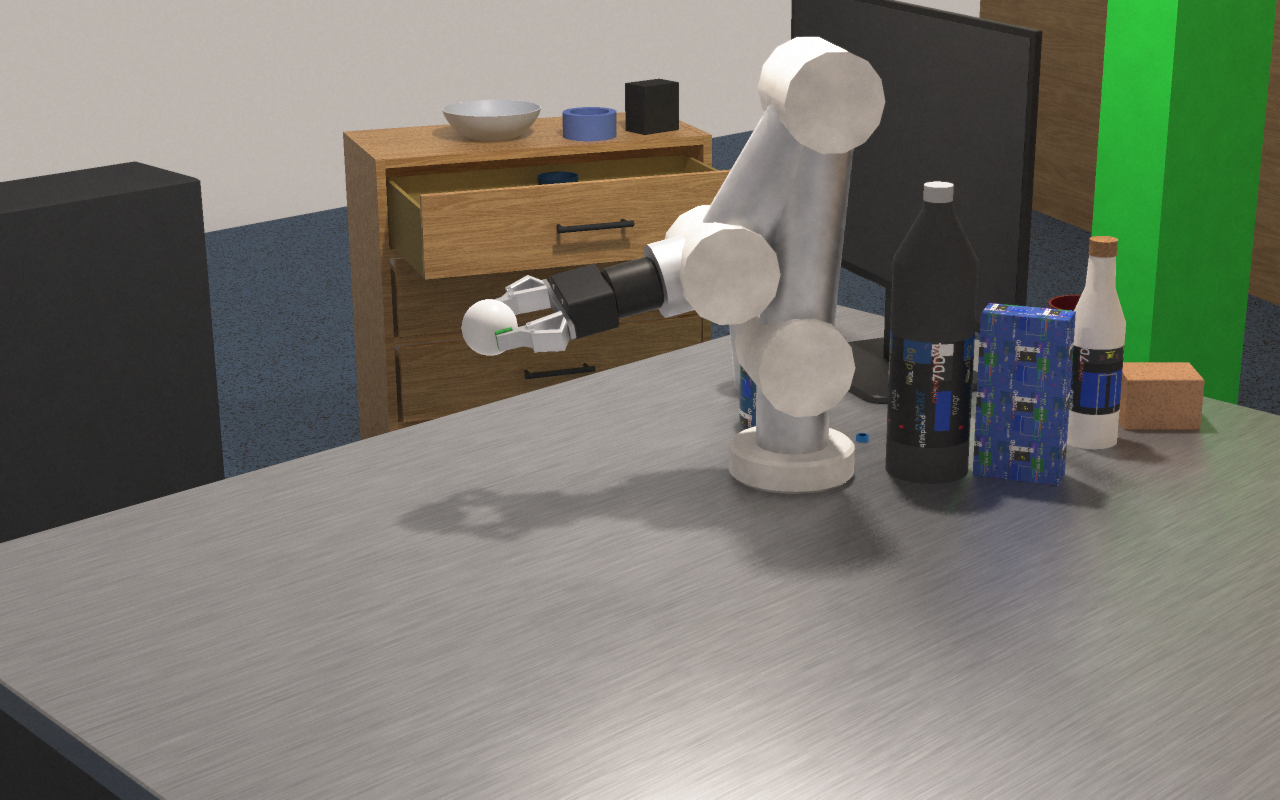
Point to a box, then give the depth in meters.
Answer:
(1161,396), 2.133 meters

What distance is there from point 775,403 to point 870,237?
0.488 metres

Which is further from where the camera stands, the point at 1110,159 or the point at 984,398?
the point at 1110,159

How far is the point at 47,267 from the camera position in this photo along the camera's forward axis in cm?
258.6

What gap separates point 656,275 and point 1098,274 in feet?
1.621

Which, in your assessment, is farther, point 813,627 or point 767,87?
point 767,87

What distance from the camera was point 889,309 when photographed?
7.715 feet

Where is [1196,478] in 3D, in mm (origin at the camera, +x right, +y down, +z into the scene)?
(589, 83, 1999)

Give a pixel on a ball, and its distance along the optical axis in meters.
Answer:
(486, 325), 1.886 meters

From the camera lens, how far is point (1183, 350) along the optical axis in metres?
3.359

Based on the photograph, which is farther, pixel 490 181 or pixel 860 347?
pixel 490 181

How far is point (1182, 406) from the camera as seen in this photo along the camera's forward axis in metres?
2.136

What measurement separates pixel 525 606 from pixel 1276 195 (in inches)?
175.16

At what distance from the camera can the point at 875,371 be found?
7.644ft

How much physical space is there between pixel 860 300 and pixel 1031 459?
378.5 cm

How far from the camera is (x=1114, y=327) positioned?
2045mm

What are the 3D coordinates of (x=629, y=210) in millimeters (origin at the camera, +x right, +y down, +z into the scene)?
(-19, -338, 3370)

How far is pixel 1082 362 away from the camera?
206.2 centimetres

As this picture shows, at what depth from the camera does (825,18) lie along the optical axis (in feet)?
7.839
